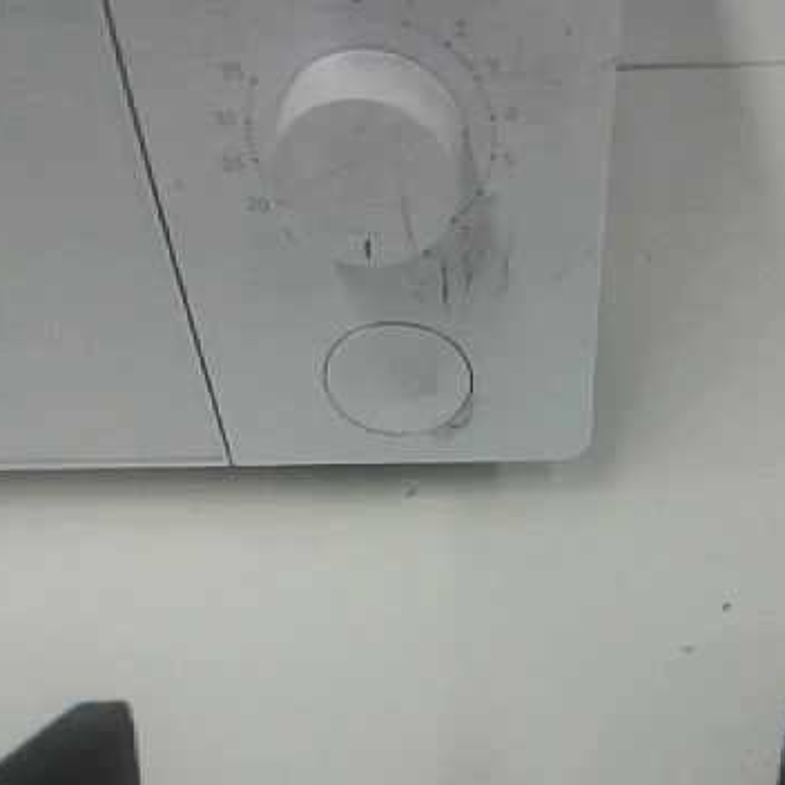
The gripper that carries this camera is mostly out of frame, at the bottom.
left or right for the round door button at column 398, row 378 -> Easy: left.
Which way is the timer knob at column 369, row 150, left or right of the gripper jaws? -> It's left for the timer knob at column 369, row 150.
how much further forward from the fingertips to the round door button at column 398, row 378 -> 15.3 cm or so.
